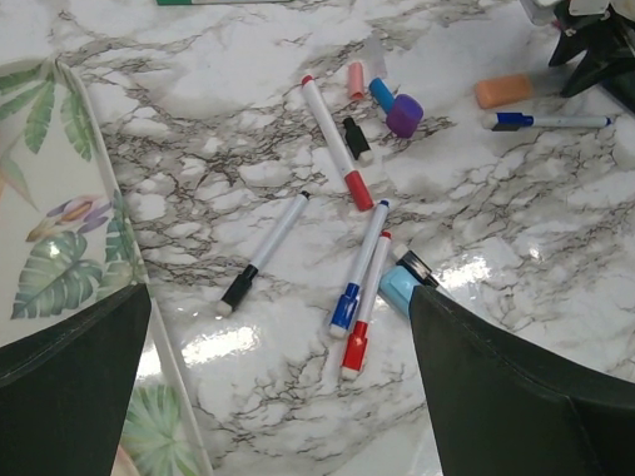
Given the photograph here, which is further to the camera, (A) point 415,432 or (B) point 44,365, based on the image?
(A) point 415,432

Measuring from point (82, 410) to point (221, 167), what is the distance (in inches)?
11.55

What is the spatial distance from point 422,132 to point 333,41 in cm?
11.2

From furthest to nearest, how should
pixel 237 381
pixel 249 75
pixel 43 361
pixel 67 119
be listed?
pixel 249 75, pixel 67 119, pixel 237 381, pixel 43 361

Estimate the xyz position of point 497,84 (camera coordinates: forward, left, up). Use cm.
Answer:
(41.3, -15.1, 12.8)

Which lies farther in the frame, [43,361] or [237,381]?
[237,381]

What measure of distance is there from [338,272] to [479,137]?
0.169 m

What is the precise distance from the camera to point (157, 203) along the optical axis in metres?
0.366

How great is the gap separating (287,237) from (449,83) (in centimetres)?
19.9

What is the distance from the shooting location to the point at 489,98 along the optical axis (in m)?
0.414

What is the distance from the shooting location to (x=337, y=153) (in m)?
0.388

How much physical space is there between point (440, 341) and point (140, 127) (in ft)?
1.093

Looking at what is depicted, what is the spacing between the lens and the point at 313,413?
335 millimetres

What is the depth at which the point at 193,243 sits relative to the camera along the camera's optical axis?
361mm

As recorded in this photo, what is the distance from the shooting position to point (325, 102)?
39.8 cm

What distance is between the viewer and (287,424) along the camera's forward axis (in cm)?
33.1

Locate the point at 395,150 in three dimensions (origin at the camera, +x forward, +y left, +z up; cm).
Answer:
(40.1, -6.3, 7.1)

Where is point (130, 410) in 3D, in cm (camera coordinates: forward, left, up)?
(31.7, 12.3, -11.3)

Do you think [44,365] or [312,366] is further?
[312,366]

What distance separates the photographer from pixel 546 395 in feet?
0.233

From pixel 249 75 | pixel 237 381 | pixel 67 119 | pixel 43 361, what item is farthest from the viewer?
pixel 249 75

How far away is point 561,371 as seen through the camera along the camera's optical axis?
0.083 m

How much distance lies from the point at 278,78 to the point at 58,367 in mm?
356
